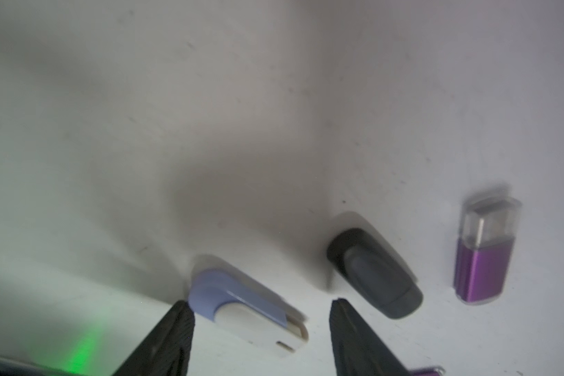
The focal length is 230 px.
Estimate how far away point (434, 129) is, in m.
0.071
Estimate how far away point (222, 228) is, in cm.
8.3
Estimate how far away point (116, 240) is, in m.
0.081
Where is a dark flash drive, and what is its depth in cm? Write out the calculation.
Pixel: (376, 275)
Edge pixels: (357, 291), (392, 257)
Apparent size = sqrt((392 - 357)^2 + (291 - 257)^2) = 49 px
Physical size ≈ 1.8 cm
Distance = focal length * physical size / apparent size = 230 * 1.8 / 49 = 8.4 cm
